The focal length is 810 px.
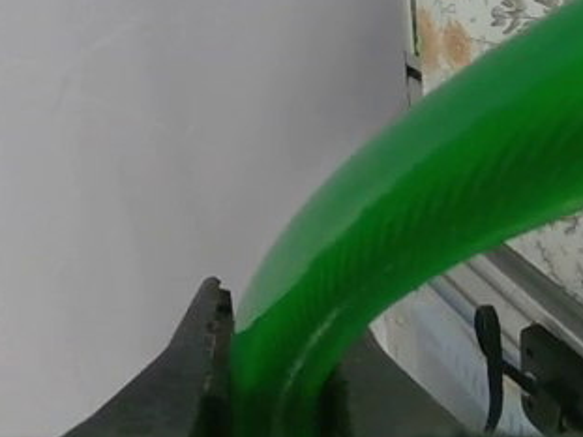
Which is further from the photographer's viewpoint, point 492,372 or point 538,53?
point 492,372

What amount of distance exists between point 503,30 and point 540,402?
20.1 cm

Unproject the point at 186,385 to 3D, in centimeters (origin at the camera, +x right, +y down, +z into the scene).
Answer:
(-1.2, 1.9, 9.5)

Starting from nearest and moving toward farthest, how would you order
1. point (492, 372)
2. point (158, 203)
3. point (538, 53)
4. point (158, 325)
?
point (538, 53)
point (492, 372)
point (158, 203)
point (158, 325)

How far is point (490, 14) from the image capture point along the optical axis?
1.331 feet

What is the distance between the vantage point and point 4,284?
22.26 inches

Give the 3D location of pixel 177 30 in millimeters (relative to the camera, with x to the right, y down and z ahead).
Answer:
(-75, -123, 529)

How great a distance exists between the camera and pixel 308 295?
0.09 m

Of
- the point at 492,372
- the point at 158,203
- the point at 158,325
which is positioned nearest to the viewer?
the point at 492,372

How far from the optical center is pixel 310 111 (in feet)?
1.95

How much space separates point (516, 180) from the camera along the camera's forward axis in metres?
0.07

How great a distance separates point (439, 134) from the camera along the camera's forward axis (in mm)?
73

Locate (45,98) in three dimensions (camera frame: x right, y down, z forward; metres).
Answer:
(-0.158, -0.077, 0.517)

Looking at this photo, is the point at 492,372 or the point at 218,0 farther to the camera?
the point at 218,0

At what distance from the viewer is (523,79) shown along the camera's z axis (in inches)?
2.66

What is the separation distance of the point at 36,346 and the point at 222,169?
0.19 metres

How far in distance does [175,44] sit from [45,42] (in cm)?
8.3

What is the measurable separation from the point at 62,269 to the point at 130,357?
98 mm

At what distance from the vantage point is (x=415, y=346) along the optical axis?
2.068ft

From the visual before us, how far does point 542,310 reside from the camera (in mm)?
441

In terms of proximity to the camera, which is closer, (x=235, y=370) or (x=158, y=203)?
(x=235, y=370)

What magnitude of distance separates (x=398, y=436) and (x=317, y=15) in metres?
0.51
